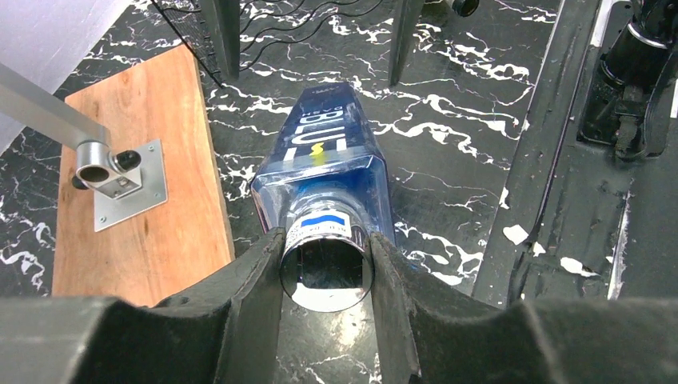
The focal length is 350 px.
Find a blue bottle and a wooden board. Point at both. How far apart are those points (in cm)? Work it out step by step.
Blue bottle: at (318, 187), depth ≈ 14.5 cm
Wooden board: at (135, 262), depth ≈ 38.8 cm
Gap across the image ≈ 23.1 cm
Depth gap = 38.8 - 14.5 = 24.3 cm
Straight-line distance = √(gap across the image² + depth gap²) = √(23.1² + 24.3²) = 33.5 cm
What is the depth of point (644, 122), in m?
0.334
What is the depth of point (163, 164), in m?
0.436
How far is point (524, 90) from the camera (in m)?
0.388
